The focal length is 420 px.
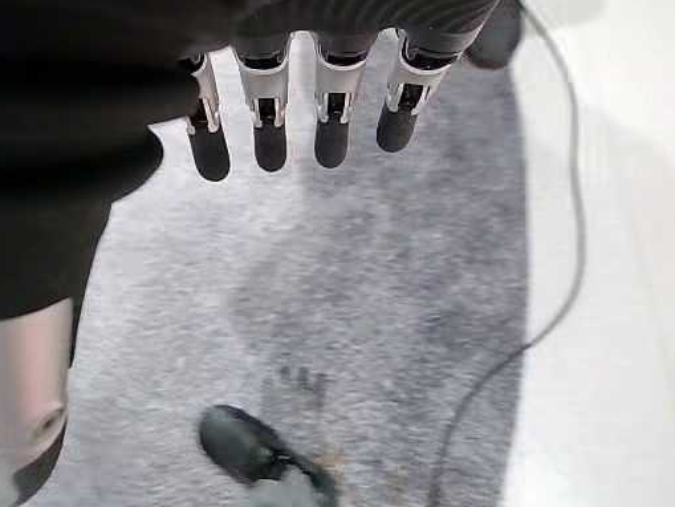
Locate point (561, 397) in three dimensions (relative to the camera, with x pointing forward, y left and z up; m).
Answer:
(0.636, -0.315, -0.204)

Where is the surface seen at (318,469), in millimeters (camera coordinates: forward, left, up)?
(548, 25, -279)

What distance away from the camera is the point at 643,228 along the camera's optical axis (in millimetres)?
782

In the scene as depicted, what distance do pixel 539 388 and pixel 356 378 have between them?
0.859ft

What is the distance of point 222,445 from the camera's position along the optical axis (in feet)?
1.728

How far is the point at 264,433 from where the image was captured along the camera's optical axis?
21.23 inches

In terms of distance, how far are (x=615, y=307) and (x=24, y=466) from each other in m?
0.803

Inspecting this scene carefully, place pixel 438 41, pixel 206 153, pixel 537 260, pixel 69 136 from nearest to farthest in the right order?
pixel 69 136
pixel 438 41
pixel 206 153
pixel 537 260

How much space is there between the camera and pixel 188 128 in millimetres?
149

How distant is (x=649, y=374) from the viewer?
0.673m

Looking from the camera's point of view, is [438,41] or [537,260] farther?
[537,260]

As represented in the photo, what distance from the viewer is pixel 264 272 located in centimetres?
64.1

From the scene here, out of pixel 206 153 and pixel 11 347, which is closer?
pixel 11 347

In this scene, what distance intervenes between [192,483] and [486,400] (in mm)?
411

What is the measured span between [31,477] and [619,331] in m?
0.787

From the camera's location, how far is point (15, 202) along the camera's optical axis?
0.159 feet

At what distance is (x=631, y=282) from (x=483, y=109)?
39.1 centimetres

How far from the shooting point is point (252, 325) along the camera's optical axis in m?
0.609

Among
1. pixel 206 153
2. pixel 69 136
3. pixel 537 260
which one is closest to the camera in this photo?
pixel 69 136

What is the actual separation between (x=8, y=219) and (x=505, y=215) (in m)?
0.771

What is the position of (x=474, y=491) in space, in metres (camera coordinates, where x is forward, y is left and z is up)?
(0.565, -0.173, -0.306)

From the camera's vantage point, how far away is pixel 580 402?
637mm

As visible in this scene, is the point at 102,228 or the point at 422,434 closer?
the point at 102,228
